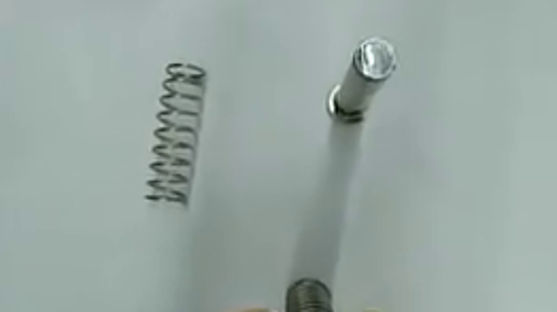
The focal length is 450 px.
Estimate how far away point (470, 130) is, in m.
0.172
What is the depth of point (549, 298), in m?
0.160
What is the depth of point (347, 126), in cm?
17.0
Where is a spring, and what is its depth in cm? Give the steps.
Position in the image: (183, 85)
Edges: (167, 200), (186, 64)
Apparent span = sqrt((186 - 167)**2 + (200 - 64)**2) = 137 px
True span ~ 5.4 cm
Distance from the camera = focal length * true span / apparent span = 450 * 5.4 / 137 = 17.7 cm
